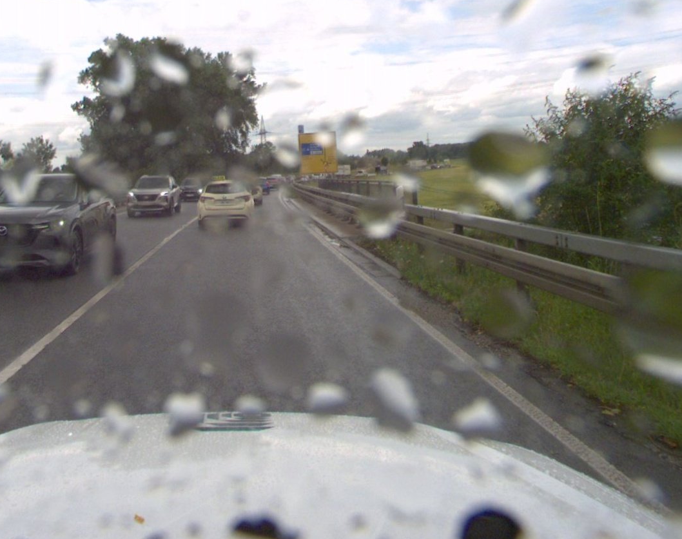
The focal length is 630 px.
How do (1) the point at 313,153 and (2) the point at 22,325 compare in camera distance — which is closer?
(2) the point at 22,325

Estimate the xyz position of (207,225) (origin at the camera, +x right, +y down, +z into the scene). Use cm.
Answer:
(-421, -129, 1917)

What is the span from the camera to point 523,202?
11272mm

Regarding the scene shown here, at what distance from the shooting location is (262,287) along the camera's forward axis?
8741 mm

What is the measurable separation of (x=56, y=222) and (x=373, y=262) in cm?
546

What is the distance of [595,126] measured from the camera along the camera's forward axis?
9.46 m

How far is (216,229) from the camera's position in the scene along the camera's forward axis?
704 inches

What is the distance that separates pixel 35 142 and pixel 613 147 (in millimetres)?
72151

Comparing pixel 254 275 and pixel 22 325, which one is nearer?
pixel 22 325

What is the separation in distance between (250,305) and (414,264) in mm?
3542

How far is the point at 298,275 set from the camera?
9.75 meters

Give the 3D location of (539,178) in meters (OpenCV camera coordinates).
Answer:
(2.64, -1.28, 9.33)

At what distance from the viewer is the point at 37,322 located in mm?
6550

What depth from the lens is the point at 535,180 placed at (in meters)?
9.19

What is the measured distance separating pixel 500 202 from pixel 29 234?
8231 mm

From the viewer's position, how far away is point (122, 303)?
750 cm

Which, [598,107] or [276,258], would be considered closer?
[598,107]

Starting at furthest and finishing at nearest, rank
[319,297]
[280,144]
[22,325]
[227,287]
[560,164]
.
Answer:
[280,144], [560,164], [227,287], [319,297], [22,325]

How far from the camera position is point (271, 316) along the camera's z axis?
23.0 ft

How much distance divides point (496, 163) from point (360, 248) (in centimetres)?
318

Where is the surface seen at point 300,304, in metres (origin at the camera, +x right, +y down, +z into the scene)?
(-0.55, 0.41, 7.73)

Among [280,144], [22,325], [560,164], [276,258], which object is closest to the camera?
[22,325]

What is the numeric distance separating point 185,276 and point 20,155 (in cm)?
7135
